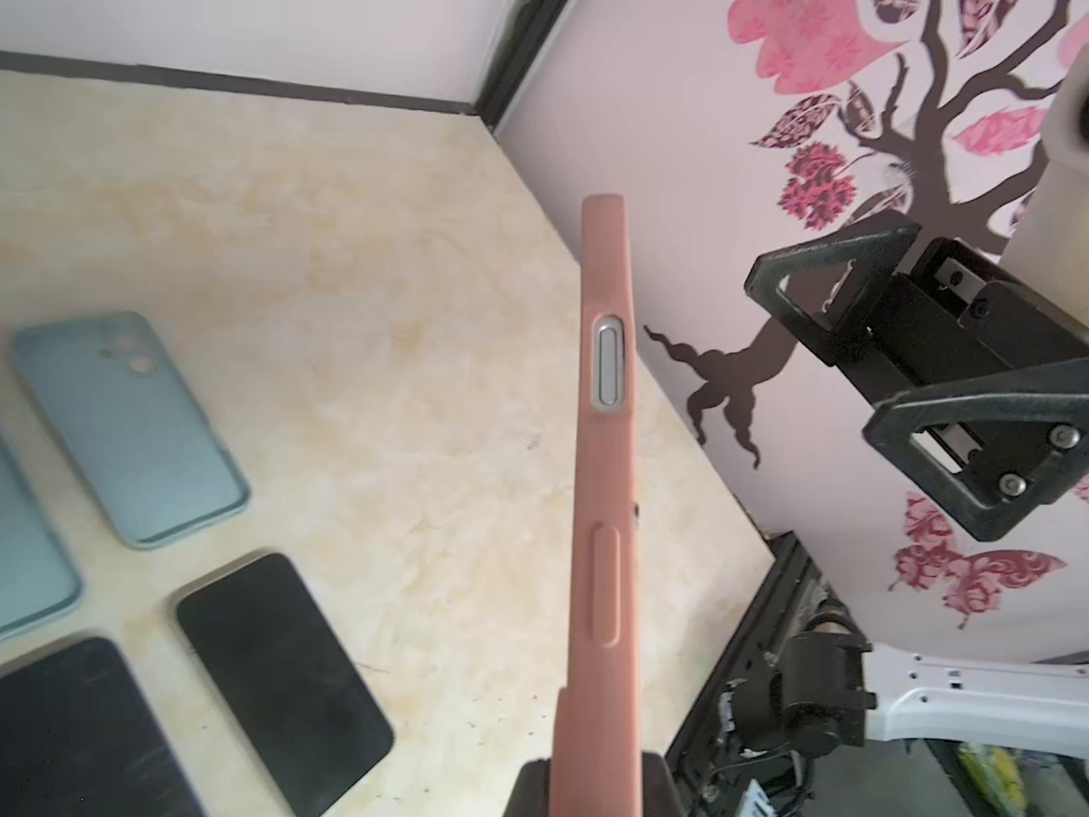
| the pink-edged phone distance to camera | 0.07 m |
| the phone case at column 96, row 368 long side | 0.15 m |
| the phone case at column 96, row 368 distance from viewpoint | 0.36 m |
